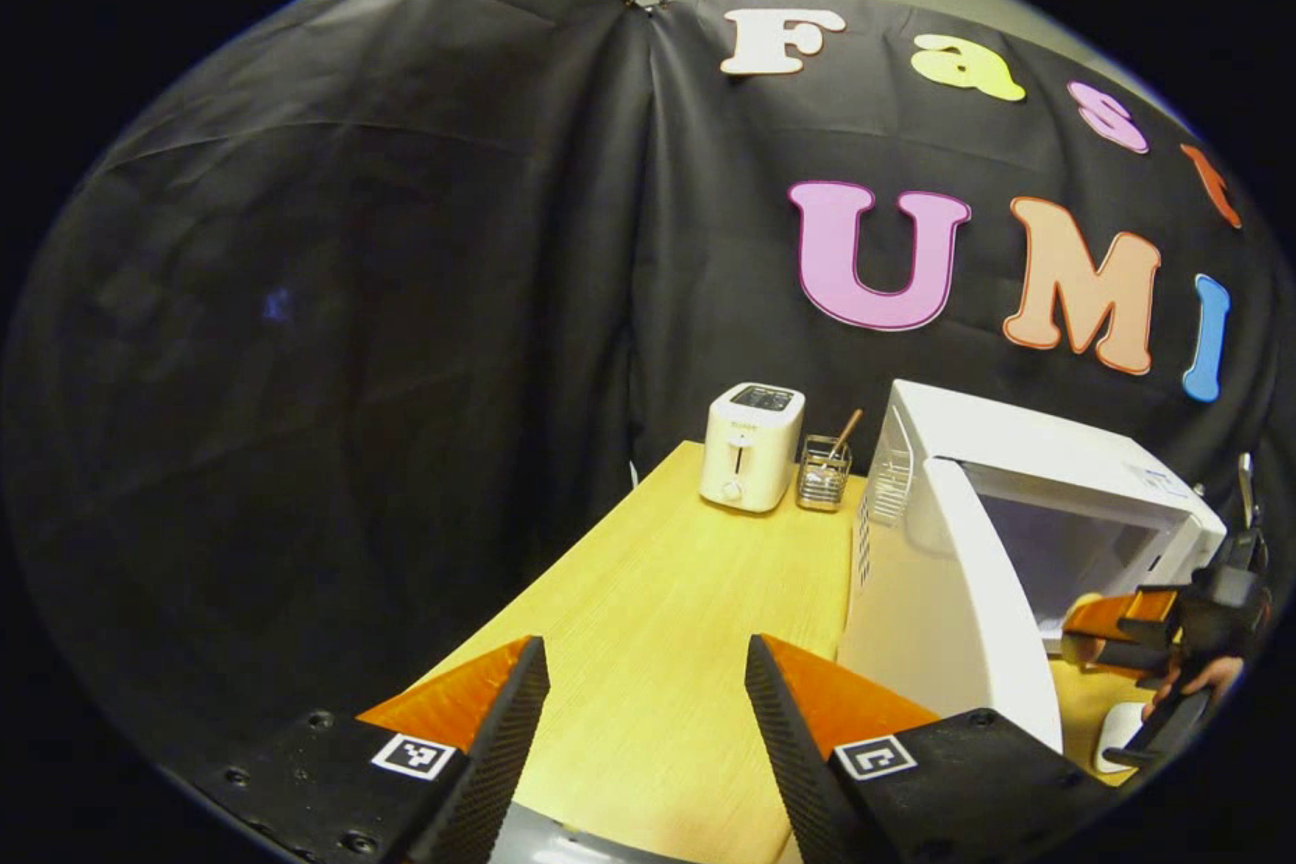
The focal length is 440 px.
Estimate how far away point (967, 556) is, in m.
0.176
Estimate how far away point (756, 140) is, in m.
0.643
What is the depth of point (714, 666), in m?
0.366
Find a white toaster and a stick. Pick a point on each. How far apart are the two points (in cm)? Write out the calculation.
White toaster: pixel (751, 446), depth ≈ 60.1 cm
Stick: pixel (850, 427), depth ≈ 72.7 cm
Difference across the image ≈ 21.8 cm
Depth difference = 72.7 - 60.1 = 12.6 cm
Total distance = √(difference across the image² + depth difference²) = √(21.8² + 12.6²) = 25.2 cm
